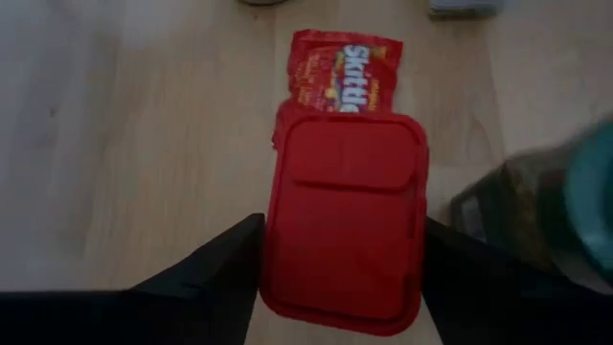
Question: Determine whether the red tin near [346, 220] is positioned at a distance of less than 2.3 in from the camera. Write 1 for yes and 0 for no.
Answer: 0

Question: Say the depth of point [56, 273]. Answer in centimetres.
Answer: ~20.4 cm

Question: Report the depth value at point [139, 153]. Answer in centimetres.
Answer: ~21.4 cm

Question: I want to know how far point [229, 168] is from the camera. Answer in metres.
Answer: ~0.197 m

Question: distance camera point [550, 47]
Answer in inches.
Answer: ~6.9 in

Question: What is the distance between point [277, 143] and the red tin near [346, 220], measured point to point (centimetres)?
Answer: ~11.2 cm

